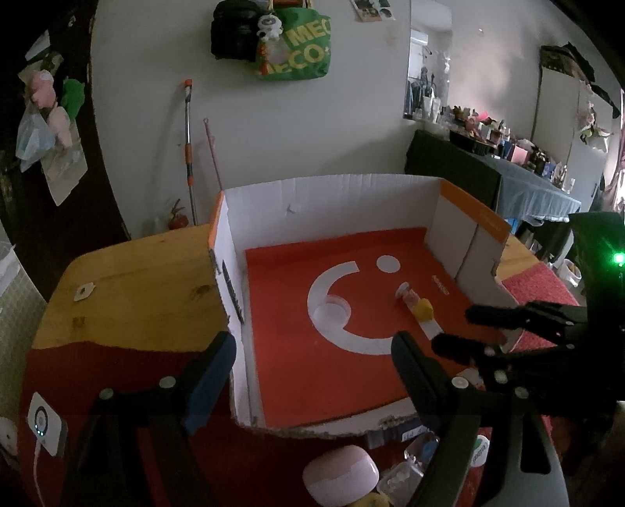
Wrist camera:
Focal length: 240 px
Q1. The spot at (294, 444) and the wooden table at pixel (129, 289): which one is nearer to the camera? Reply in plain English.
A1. The spot at (294, 444) is nearer.

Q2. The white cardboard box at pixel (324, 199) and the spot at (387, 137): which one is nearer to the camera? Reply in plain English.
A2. The white cardboard box at pixel (324, 199) is nearer.

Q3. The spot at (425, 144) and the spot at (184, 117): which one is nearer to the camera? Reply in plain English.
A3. The spot at (184, 117) is nearer.

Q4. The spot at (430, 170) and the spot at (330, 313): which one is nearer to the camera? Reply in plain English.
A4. The spot at (330, 313) is nearer.

